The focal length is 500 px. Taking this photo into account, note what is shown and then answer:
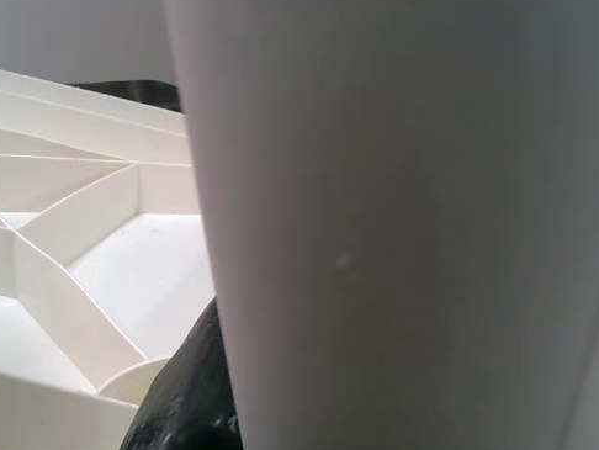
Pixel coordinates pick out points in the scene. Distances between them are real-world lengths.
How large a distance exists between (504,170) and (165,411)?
0.157 feet

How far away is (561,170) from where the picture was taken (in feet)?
0.15

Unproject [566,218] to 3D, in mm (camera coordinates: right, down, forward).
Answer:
(26, -1, 47)

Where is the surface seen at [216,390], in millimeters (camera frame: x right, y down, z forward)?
(-10, 20, 63)

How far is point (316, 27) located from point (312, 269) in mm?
24

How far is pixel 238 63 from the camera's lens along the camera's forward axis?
4.9 cm

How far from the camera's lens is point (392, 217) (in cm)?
4.8

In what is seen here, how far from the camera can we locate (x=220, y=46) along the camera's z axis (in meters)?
0.05

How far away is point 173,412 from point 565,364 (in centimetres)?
4.6

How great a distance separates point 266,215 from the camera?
0.05 m

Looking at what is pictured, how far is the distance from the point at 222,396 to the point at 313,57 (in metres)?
0.04

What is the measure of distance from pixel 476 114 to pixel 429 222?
11 mm

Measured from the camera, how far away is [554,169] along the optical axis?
0.147ft

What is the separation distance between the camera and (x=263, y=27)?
4.7 centimetres

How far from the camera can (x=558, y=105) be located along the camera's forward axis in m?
0.04

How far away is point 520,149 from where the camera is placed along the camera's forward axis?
44 millimetres

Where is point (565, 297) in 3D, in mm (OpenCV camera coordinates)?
(28, 8, 50)

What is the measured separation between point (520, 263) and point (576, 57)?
20mm
